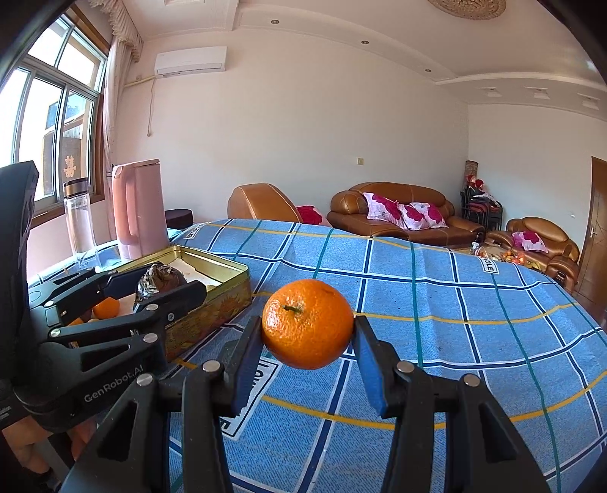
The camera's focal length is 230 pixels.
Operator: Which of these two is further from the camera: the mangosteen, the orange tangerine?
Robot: the mangosteen
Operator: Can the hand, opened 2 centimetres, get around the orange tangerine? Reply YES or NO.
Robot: NO
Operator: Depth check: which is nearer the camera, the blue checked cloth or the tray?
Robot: the blue checked cloth
